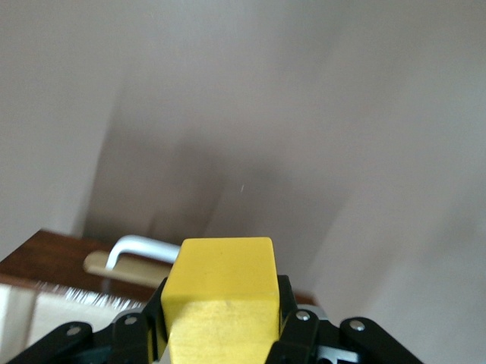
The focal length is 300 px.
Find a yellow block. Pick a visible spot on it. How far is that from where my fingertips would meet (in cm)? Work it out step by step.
Where the fingertips would meet: at (225, 290), depth ≈ 16.4 cm
Yellow block: at (220, 295), depth ≈ 12.0 cm
Forward = object depth - fingertip depth = 12.0 - 16.4 = -4.4 cm
Right of the fingertips ≈ 0.1 cm
Down from the fingertips ≈ -1.4 cm
Total distance = sqrt(forward^2 + right^2 + down^2) = sqrt((-4.4)^2 + 0.1^2 + (-1.4)^2) = 4.6 cm
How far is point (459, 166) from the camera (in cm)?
43.9
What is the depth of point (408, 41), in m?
0.367
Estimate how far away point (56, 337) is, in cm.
10.2
